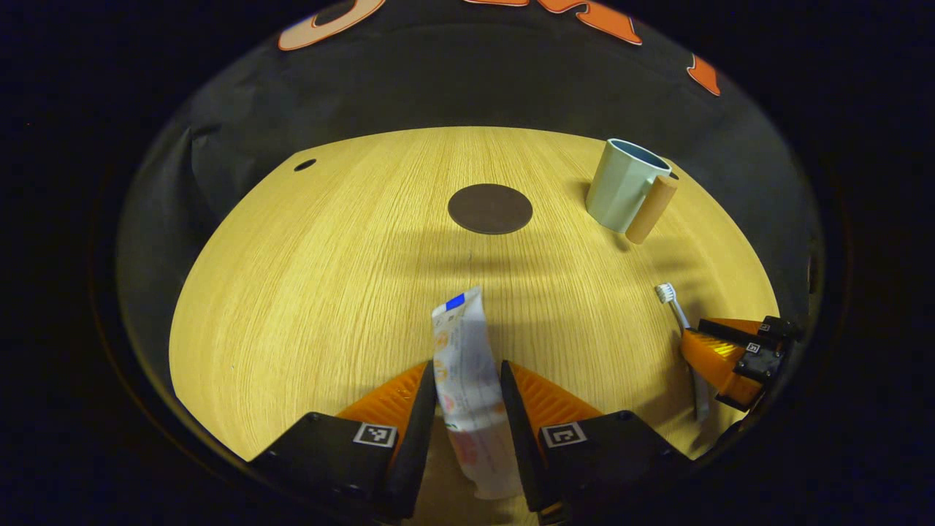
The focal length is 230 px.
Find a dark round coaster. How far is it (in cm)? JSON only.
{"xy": [488, 207], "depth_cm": 23.7}
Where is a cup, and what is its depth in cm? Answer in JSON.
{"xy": [631, 191], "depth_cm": 17.4}
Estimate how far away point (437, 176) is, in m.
0.284
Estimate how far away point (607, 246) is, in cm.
20.5
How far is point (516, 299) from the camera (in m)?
0.173
